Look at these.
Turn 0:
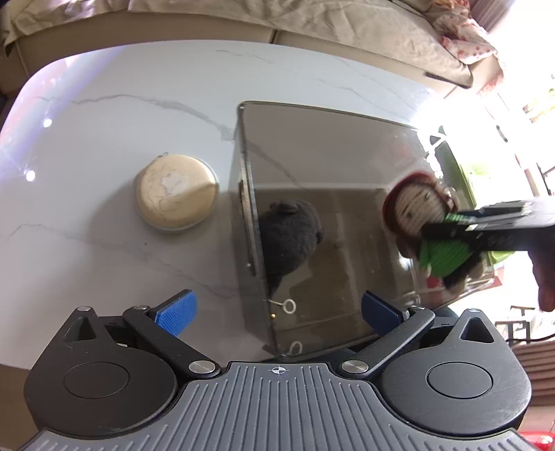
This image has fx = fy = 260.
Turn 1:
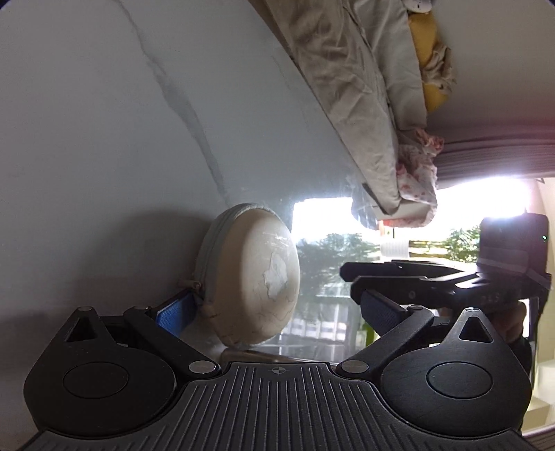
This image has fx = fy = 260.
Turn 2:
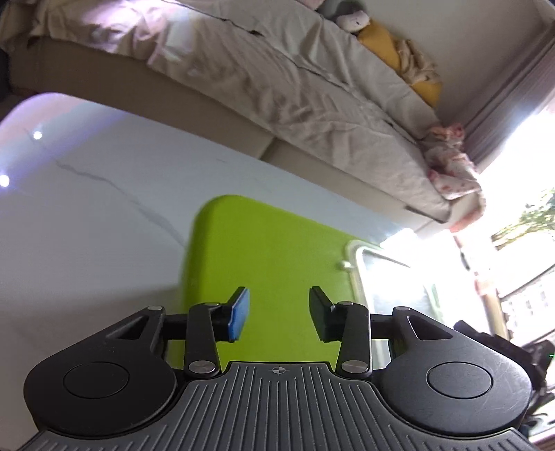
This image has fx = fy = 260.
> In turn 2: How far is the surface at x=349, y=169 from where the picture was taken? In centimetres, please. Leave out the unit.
108.3
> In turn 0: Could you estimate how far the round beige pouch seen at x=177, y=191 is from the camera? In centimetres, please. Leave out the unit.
27.3
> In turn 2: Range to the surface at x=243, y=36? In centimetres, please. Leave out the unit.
87.5
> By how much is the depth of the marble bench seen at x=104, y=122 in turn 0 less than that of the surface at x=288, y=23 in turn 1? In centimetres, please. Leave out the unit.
24.5
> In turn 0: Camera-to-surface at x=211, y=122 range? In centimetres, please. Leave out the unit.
36.6
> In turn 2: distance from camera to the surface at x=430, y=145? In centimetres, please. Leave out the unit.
150.5
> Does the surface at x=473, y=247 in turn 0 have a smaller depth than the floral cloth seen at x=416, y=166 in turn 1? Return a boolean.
True
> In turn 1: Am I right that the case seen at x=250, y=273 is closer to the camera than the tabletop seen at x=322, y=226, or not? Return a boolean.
True
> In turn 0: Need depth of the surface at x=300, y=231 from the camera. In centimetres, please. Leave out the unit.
26.7
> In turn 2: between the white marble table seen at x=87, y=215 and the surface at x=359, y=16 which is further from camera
surface at x=359, y=16
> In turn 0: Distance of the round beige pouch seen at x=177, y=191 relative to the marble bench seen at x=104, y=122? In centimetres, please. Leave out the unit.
20.7
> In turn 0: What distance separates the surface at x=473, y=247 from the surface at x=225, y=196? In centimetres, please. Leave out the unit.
28.4
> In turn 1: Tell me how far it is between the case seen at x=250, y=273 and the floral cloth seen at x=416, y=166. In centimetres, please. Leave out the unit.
158.6
